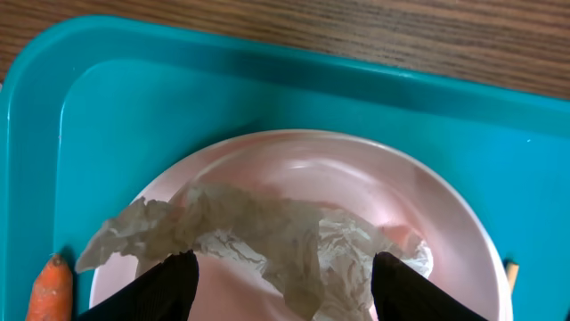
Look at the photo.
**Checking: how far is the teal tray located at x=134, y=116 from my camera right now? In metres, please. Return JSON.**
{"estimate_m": 0.136}

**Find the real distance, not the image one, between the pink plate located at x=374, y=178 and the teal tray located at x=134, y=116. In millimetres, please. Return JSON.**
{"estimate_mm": 115}

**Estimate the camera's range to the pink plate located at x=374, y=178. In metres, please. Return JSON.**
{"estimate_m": 0.126}

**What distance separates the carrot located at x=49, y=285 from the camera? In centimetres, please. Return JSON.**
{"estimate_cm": 13.8}

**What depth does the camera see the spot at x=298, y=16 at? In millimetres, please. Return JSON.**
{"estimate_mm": 129}

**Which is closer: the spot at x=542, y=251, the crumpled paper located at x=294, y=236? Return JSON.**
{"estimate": "crumpled paper located at x=294, y=236"}

